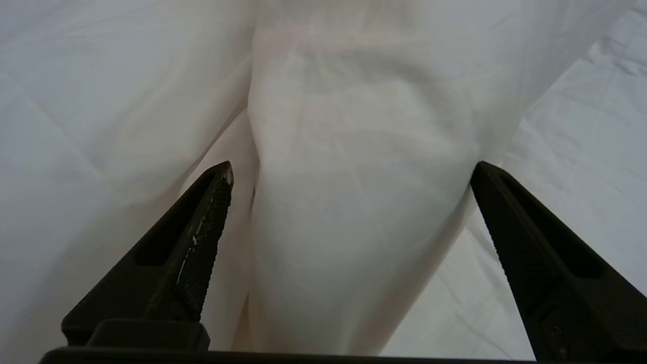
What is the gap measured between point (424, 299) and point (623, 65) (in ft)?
1.159

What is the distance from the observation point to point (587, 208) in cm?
26.3

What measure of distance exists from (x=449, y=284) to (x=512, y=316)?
0.045 meters

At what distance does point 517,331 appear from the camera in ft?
0.706

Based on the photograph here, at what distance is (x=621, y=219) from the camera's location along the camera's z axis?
26.4 cm

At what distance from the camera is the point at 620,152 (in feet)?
0.963

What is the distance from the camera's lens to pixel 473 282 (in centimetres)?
23.0

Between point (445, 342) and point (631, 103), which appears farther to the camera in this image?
point (631, 103)

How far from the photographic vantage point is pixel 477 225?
9.92 inches

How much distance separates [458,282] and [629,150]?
22.0 centimetres

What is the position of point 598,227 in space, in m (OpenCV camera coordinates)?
(0.217, 0.032, 0.257)

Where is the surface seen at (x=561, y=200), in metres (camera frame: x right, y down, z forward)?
(0.194, 0.011, 0.265)

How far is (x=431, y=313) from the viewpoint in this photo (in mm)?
217

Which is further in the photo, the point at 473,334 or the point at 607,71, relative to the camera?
the point at 607,71

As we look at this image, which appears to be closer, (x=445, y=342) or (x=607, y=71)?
(x=445, y=342)

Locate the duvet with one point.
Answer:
(354, 202)

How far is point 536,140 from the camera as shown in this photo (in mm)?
294

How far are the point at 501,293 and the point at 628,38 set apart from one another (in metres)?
0.361
